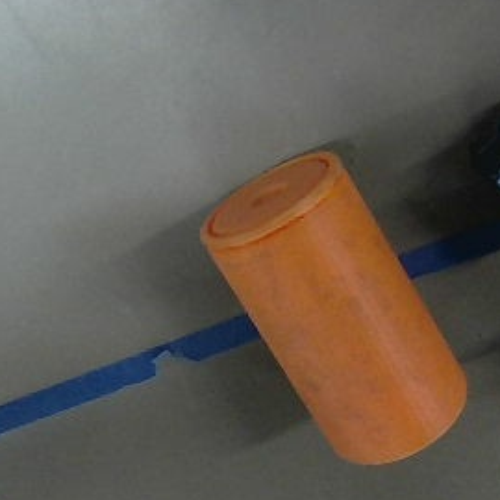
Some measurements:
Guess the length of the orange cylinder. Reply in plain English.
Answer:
It measures roughly 8.8 cm.
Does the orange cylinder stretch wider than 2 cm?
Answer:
yes
